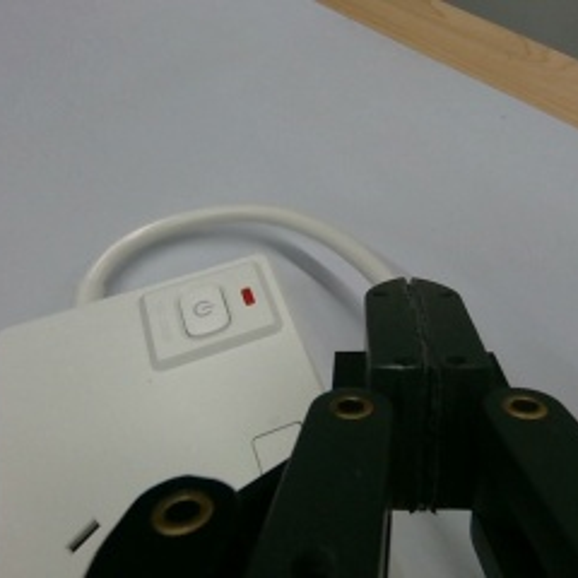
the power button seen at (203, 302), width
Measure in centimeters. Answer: 1.2 cm.
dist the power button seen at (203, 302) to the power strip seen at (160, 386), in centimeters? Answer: 2.8 cm.
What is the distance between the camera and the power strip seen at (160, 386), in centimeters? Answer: 14.4 cm.
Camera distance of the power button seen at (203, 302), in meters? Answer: 0.158 m.
